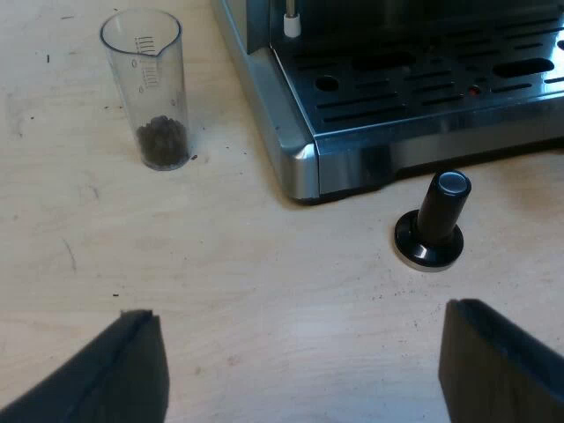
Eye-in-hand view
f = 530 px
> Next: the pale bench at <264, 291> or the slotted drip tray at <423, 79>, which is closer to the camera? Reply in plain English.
From the camera's viewpoint, the closer of the pale bench at <264, 291> and the slotted drip tray at <423, 79> is the pale bench.
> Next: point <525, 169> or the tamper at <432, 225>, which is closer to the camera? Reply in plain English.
From the camera's viewpoint, the closer of point <525, 169> and the tamper at <432, 225> is the tamper at <432, 225>.
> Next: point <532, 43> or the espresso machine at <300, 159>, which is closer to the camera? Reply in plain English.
From the camera's viewpoint, the closer of point <532, 43> and the espresso machine at <300, 159> is the espresso machine at <300, 159>.
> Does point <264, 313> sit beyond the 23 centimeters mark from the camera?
Yes
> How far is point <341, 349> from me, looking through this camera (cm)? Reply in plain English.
From the viewpoint of this photo, point <341, 349> is 34.3 centimeters away.
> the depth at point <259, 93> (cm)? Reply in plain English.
From the lens, point <259, 93> is about 41.5 centimeters away.
